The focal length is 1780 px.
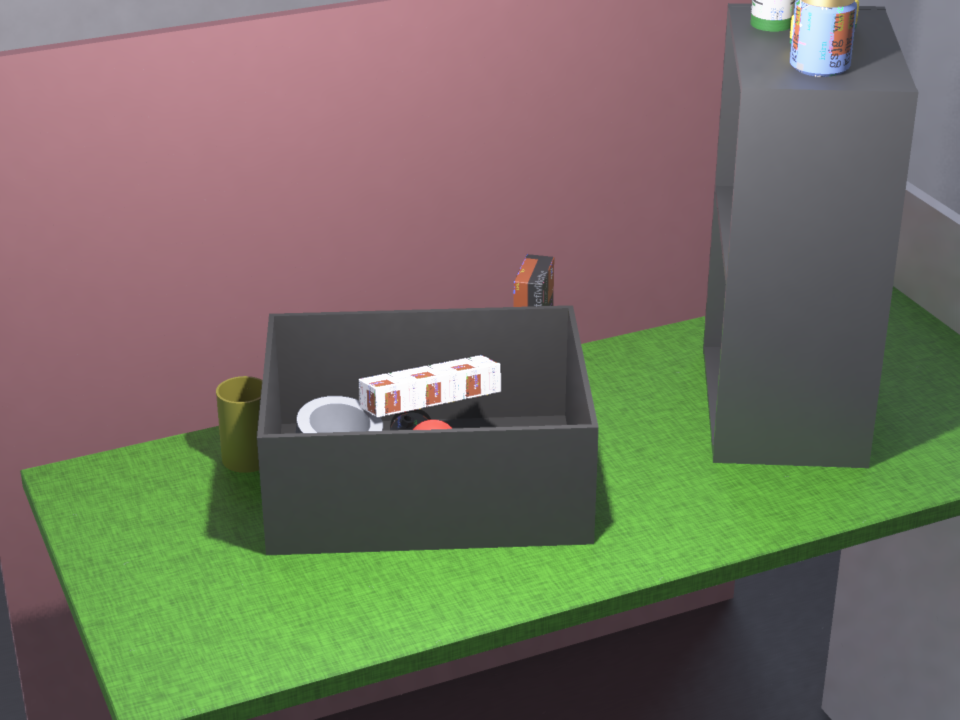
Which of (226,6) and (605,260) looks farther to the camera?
(226,6)

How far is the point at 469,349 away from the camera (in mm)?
2369

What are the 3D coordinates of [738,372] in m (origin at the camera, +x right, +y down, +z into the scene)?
(0.329, 0.016, 2.263)

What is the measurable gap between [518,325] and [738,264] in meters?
0.324

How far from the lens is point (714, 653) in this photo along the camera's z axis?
3.382 m

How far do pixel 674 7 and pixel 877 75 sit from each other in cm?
77.1

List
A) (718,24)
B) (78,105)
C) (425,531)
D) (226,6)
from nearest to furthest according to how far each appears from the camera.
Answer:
(425,531), (78,105), (718,24), (226,6)

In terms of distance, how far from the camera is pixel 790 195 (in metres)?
2.135

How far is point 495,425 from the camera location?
2.408m

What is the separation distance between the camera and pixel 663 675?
10.915 ft

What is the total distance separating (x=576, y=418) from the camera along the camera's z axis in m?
2.278

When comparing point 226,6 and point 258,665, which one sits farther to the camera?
point 226,6

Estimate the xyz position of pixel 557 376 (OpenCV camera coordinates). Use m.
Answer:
(0.104, 0.022, 2.398)

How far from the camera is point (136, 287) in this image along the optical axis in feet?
8.755

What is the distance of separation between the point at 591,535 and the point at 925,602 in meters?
0.916

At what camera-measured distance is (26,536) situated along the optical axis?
279.4 cm

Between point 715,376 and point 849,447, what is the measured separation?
259mm
